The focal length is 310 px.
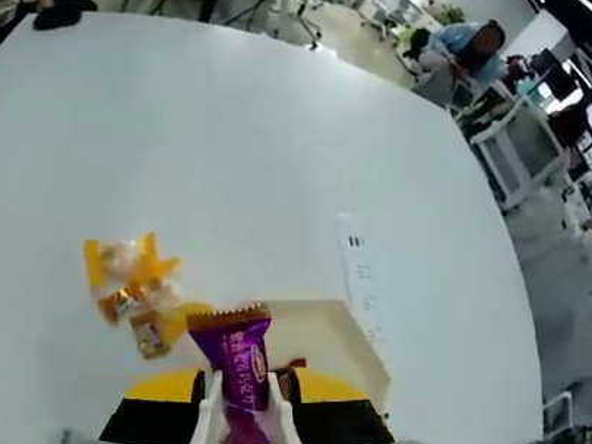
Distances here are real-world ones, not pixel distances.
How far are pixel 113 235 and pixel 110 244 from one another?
0.98 inches

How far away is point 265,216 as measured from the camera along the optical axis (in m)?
0.364

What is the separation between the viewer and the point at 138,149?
32.7 cm

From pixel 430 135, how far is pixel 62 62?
795mm

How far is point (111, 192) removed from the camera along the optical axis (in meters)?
0.288

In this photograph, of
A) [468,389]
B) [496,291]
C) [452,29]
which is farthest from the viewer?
[452,29]

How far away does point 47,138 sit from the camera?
274 millimetres

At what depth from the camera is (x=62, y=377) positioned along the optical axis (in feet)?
0.605

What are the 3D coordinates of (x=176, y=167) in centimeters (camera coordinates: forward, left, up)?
(33.9, 13.9, 6.5)

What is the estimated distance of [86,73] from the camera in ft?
1.128

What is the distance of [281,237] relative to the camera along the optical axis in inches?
14.20

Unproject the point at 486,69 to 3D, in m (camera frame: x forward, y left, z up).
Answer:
(1.740, -1.429, 1.082)

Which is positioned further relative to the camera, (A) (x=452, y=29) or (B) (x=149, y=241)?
(A) (x=452, y=29)

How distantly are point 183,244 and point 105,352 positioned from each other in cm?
13.5

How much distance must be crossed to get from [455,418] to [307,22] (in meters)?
2.988

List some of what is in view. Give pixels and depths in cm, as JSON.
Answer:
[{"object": "container", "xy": [335, 341], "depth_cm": 31.9}]

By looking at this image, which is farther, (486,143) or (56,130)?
(486,143)

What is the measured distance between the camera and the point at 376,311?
0.374m
